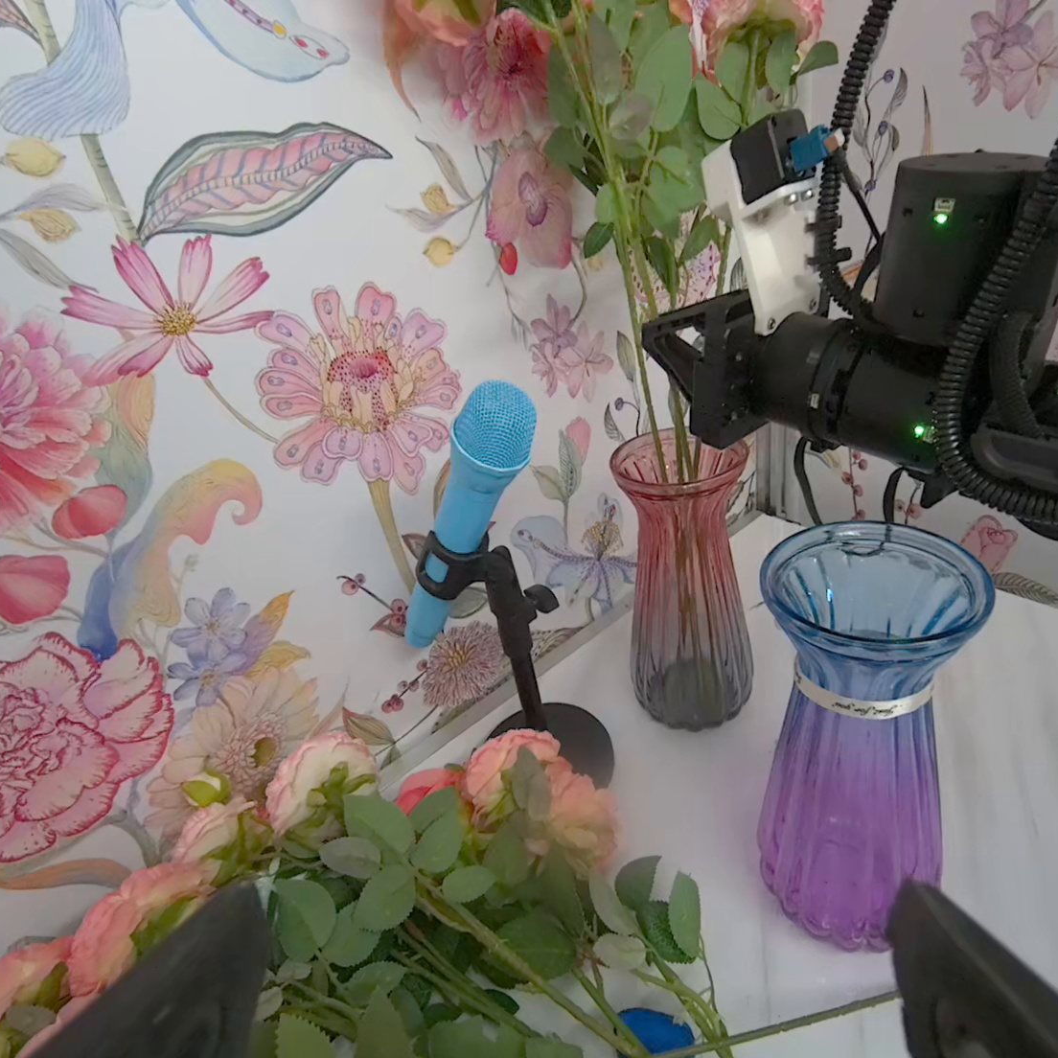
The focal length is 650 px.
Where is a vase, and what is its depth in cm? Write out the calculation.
Pixel: (879, 596)
Endpoints: (872, 949), (878, 524)
Apparent size = √((878 - 872)² + (949 - 524)²) = 425 px
Actual size ≈ 22.6 cm
Depth = focal length · actual size / apparent size = 650 · 22.6 / 425 = 34.6 cm
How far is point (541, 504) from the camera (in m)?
0.613
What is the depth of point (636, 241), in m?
0.460
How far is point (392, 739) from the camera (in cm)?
57.4
